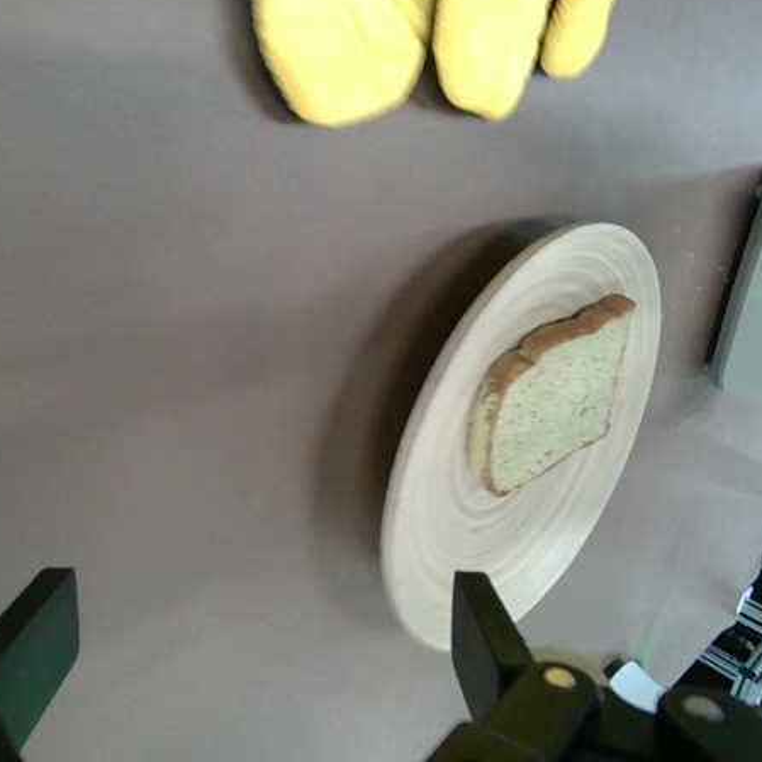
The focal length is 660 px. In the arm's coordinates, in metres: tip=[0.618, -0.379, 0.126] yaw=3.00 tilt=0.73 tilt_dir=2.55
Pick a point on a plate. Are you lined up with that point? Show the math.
Plate: at (445, 525)
Going straight down, the gripper lands at: (74, 433)
Gap right in the picture ≈ 0.219 m
Gap up in the picture ≈ -0.139 m
Picture right, in the arm's axes = (cos(yaw), sin(yaw)) = (cos(3.00), sin(3.00)) = (-0.990, 0.141)
Picture up, in the arm's axes = (-sin(yaw), cos(yaw)) = (-0.141, -0.990)
Move = gap right × picture right + gap up × picture up = 0.219 × (-0.990, 0.141) + (-0.139) × (-0.141, -0.990) = (-0.197, 0.168) m
Goal = tip + move = (0.618, -0.379) + (-0.197, 0.168) = (0.421, -0.211) m
Length of the move = √((-0.197)² + 0.168²) = 0.259 m
Lined up (within 0.02 m)? 0.259 ≥ 0.02, so no
